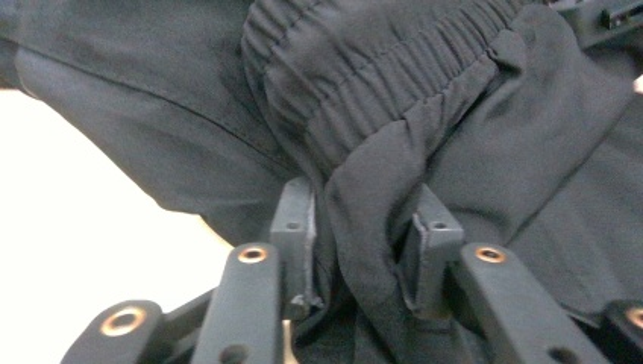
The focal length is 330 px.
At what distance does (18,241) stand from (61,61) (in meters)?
0.066

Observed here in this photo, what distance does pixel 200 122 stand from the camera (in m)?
0.112

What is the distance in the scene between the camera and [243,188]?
0.109 meters

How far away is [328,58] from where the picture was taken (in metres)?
0.089

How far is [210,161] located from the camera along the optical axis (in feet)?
0.364

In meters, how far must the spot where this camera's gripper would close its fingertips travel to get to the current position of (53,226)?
0.106

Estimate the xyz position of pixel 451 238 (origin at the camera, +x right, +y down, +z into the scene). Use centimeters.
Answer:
(2.8, 1.2, 7.1)

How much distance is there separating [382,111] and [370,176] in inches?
0.77

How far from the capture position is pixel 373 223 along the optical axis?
8.0cm

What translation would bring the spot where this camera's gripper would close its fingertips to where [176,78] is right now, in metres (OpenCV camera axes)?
(-0.061, -0.044, 0.002)

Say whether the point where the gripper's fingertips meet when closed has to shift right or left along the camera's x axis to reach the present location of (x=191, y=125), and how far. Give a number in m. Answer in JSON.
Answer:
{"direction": "left", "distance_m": 0.054}

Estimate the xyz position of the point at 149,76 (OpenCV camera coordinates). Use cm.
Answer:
(-6.0, -3.7, 11.4)

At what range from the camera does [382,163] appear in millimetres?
84

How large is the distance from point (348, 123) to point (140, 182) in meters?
0.074

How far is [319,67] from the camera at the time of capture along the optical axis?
0.089 metres

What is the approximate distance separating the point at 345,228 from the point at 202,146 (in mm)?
59

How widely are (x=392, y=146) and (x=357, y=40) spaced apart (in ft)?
0.102

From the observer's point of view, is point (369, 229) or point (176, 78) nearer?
point (369, 229)

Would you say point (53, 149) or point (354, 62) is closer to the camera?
point (354, 62)

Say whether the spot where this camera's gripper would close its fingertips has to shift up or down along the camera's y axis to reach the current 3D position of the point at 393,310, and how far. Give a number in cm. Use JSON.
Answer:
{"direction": "down", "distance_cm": 2.5}

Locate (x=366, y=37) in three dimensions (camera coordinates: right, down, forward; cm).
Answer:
(1.2, -4.0, 9.0)

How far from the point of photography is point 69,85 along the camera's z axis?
4.57 inches

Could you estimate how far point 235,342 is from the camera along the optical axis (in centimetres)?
4.8

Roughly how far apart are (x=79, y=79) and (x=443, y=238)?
131 mm

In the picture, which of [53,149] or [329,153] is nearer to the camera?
[329,153]
